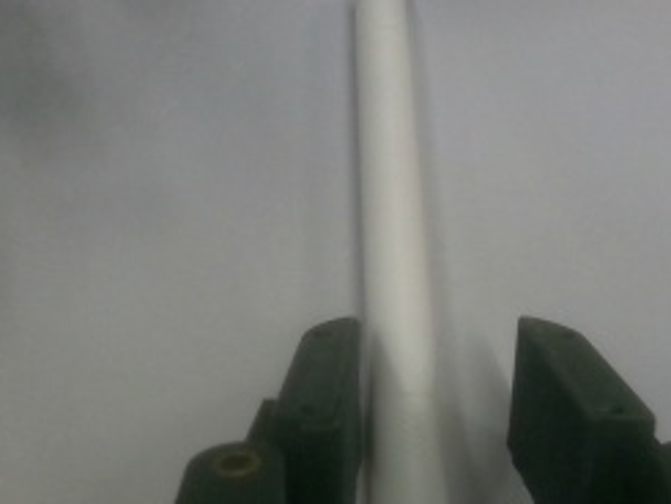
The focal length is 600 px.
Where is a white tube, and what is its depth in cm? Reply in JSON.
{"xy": [409, 486], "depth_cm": 10.4}
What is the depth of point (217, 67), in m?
0.146
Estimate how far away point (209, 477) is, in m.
0.064
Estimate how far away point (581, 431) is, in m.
0.069
